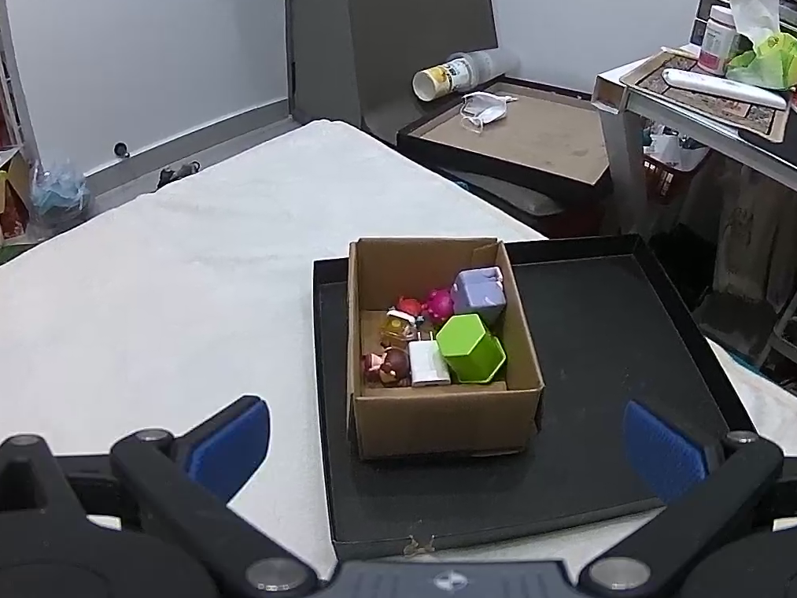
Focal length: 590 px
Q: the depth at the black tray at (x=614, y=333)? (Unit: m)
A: It's roughly 0.646 meters from the lens.
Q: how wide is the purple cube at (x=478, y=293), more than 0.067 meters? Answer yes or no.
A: no
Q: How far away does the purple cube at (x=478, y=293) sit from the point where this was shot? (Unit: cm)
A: It's roughly 55.9 centimeters from the lens.
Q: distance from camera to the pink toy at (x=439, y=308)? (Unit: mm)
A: Roughly 604 millimeters.
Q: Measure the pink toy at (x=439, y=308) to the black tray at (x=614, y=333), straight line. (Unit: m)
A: Roughly 0.204 meters.
